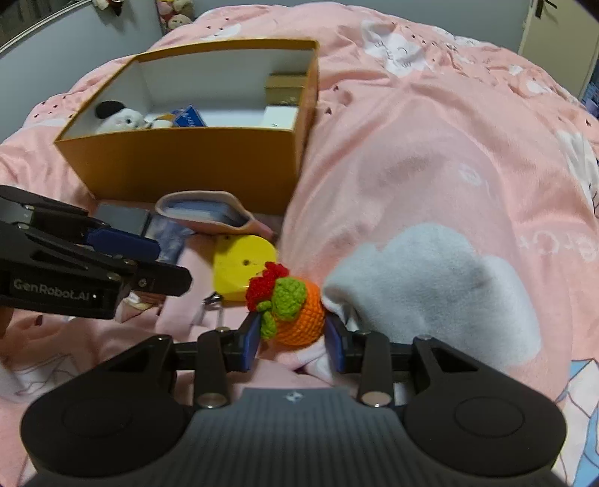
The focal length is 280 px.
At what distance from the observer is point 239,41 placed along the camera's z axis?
305mm

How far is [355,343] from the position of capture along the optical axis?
0.317 feet

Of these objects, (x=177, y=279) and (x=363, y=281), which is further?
(x=177, y=279)

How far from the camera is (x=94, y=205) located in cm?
31.0

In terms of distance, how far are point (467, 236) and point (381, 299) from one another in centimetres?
4.8

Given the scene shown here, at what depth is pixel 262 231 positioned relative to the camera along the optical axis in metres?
0.243

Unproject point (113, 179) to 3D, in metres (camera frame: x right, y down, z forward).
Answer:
(-0.220, -0.088, 0.278)

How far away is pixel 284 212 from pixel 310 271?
0.409 ft

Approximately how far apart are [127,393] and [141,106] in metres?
0.491

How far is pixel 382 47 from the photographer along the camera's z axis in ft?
1.574

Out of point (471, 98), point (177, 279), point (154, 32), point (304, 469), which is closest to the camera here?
point (304, 469)

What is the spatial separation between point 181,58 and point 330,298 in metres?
0.423

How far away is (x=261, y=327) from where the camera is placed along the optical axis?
0.135m

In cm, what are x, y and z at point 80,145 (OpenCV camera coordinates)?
(-24.2, -12.0, 22.7)

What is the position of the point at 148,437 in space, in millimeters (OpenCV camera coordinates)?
(-30, 37, 41)

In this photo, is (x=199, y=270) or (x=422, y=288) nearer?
(x=422, y=288)

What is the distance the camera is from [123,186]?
0.288m

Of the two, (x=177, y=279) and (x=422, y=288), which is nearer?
(x=422, y=288)

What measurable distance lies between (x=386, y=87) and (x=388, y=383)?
1.582 ft

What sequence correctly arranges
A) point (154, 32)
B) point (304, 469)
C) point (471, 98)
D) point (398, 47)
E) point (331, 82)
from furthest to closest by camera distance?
point (154, 32) → point (398, 47) → point (331, 82) → point (471, 98) → point (304, 469)

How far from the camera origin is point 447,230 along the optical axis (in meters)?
0.112

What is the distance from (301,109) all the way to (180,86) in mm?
288

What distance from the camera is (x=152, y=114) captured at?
0.406 meters
